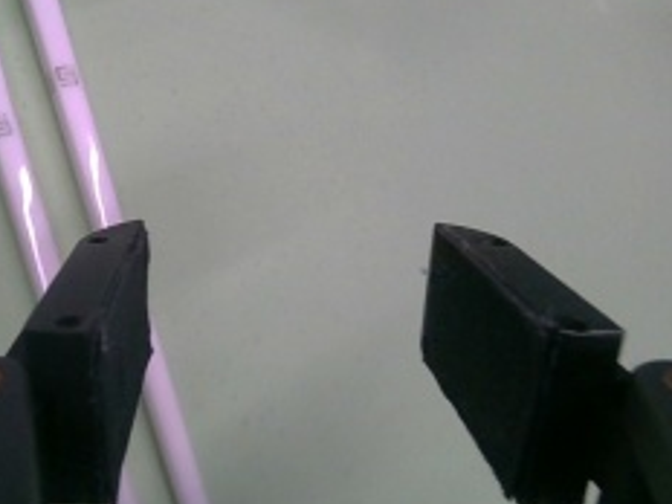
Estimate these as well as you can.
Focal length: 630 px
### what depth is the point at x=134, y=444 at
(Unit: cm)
12.9 cm from the camera.

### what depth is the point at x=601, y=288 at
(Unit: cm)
23.1 cm from the camera.

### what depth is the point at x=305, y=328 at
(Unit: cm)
16.0 cm from the camera.

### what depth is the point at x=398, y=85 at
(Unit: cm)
20.3 cm from the camera.

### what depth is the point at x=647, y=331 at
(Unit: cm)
23.9 cm from the camera.

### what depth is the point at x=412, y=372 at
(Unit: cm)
17.5 cm from the camera.

